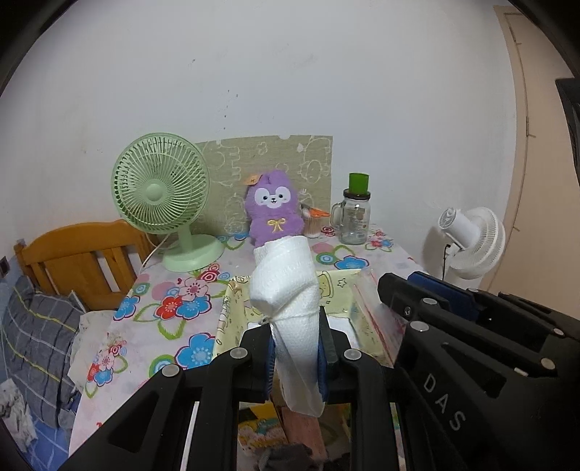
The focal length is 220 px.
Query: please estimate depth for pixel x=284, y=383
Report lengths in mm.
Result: 96 millimeters
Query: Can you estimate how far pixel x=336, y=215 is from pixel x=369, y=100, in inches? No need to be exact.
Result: 15 inches
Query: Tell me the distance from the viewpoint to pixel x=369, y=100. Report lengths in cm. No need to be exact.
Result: 52 centimeters
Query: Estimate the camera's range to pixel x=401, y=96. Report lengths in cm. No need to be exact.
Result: 52 centimeters
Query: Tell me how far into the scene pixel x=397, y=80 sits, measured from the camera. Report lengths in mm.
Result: 491 millimeters
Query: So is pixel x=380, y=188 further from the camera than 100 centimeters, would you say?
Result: Nope
